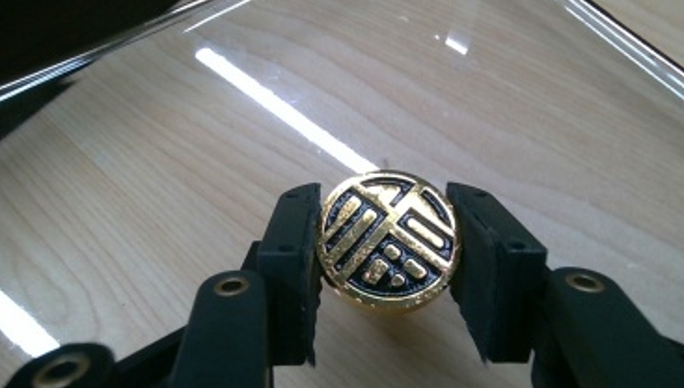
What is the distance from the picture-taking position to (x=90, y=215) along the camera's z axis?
146 mm

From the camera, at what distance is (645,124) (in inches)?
5.67

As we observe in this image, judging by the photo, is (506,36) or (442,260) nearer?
(442,260)

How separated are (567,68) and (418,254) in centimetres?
12.0

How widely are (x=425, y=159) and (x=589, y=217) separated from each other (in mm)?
57

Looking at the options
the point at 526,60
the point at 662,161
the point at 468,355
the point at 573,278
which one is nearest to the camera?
the point at 573,278

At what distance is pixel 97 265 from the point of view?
0.138 metres

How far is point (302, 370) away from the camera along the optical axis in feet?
0.390

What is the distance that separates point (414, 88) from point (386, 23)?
3.8 cm

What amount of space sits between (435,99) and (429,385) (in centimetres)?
10.0

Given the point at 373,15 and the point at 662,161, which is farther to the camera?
the point at 373,15

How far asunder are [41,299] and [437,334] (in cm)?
12.8

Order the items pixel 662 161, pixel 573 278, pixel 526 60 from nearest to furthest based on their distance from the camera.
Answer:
pixel 573 278 < pixel 662 161 < pixel 526 60

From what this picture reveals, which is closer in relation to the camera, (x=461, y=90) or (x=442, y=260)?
(x=442, y=260)

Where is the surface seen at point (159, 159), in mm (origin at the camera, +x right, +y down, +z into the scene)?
(-69, -13, 154)

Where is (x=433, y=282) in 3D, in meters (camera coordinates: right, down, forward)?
(0.019, 0.018, 0.082)

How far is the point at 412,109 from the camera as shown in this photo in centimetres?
15.4

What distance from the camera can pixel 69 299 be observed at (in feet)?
0.438

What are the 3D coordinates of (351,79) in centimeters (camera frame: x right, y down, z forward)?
(0.4, -4.6, 16.3)

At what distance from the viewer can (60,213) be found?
0.147 meters

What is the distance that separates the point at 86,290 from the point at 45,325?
1.5cm

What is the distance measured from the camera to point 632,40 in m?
0.160

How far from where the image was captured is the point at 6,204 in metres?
0.151
